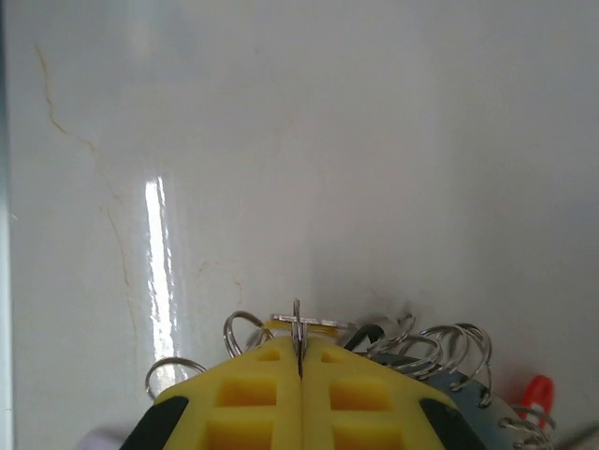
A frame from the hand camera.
### How far is the surface at (471,74) from me, looking through this camera? Tell me briefly.
174 mm.

### Tell me if the surface at (108,42) is farther away than the red tag located at (536,389).
yes

### From where this photo was taken, how far away is the surface at (401,99)? Tell me briefly.
It's 173 mm away.

### Any idea how far the surface at (16,69) is from the red tag located at (536,389)? Tell me briefly.
Close to 280 mm.

### What's the distance from my viewpoint to the surface at (109,76)? Tell me briefly.
The surface at (109,76) sits about 177 mm away.

### What's the depth of the surface at (16,69) in this frame? Tell me briefly.
Around 178 mm.

